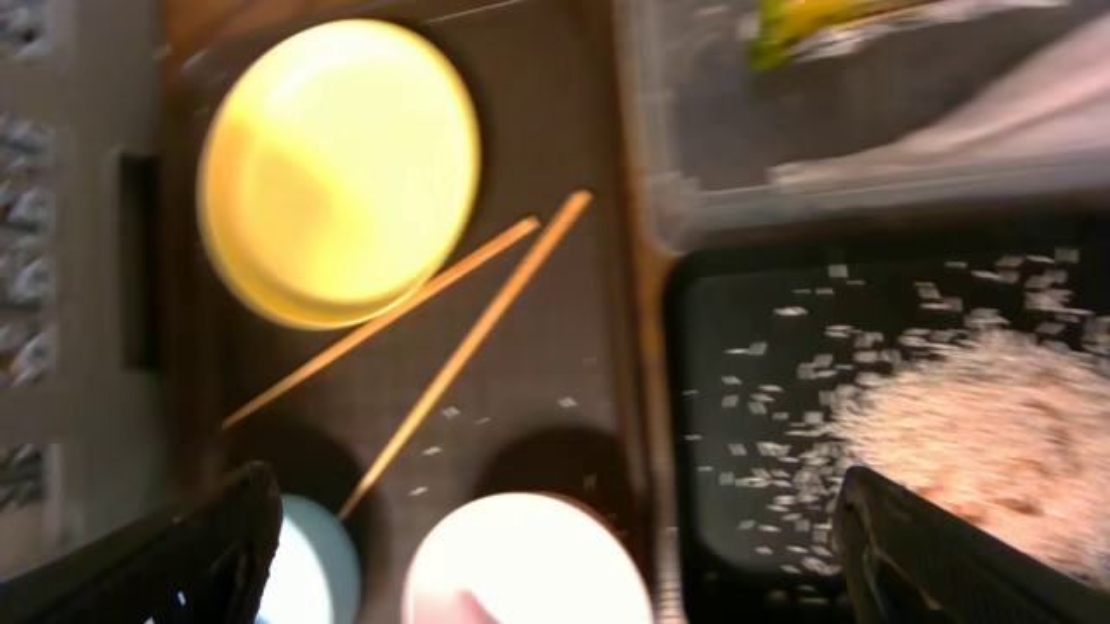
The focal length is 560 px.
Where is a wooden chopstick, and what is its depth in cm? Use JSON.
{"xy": [580, 198], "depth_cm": 31.5}
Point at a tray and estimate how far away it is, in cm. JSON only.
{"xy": [734, 285], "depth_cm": 29.3}
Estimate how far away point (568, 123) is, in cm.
32.0
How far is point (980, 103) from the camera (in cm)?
25.4
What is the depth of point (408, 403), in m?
0.333
